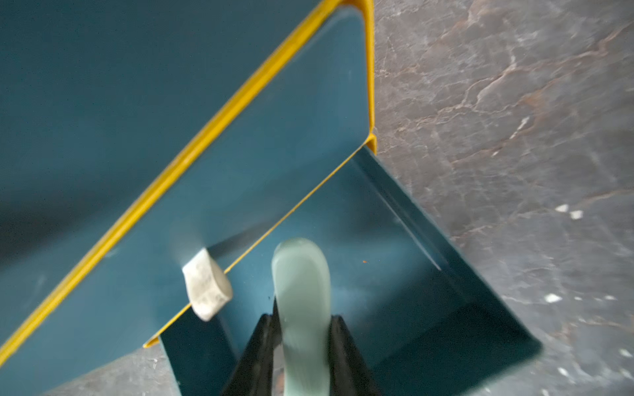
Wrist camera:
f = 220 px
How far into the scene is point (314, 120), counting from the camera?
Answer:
6.8 centimetres
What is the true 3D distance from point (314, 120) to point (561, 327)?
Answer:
19.2 centimetres
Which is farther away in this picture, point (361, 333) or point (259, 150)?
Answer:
point (361, 333)
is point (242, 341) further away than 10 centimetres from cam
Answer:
yes
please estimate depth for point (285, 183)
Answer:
8.8 centimetres
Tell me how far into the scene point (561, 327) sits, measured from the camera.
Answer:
13.5 centimetres
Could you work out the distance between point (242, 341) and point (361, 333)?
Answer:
10.3 centimetres
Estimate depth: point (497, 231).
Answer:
15.2 centimetres
